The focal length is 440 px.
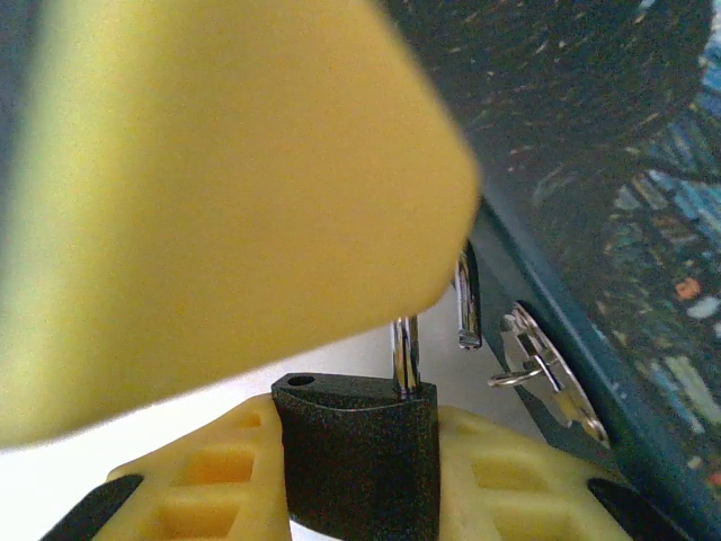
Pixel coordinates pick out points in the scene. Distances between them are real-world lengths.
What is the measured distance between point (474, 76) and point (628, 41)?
2.1 centimetres

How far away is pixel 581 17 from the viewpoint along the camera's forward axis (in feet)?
0.21

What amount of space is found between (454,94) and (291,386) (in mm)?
60

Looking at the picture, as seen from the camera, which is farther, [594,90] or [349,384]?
[349,384]

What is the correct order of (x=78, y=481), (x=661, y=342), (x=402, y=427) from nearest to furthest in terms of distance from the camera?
1. (x=661, y=342)
2. (x=402, y=427)
3. (x=78, y=481)

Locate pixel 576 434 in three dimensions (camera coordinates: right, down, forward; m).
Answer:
(0.042, 0.031, 0.084)

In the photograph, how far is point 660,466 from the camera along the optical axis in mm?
57

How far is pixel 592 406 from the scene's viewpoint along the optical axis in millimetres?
65

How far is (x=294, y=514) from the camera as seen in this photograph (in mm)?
82

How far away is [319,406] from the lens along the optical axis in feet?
0.26

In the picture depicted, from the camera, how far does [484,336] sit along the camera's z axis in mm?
118

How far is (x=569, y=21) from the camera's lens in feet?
0.21

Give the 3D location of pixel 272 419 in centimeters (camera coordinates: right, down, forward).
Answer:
(-1.6, 2.8, 8.4)

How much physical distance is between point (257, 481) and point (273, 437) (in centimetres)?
1.2

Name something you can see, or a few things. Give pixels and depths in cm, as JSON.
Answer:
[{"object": "padlock", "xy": [361, 462], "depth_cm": 7.6}]

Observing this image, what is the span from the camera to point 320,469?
0.08 meters

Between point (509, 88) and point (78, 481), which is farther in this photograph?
point (78, 481)

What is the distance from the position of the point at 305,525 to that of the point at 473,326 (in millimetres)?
50
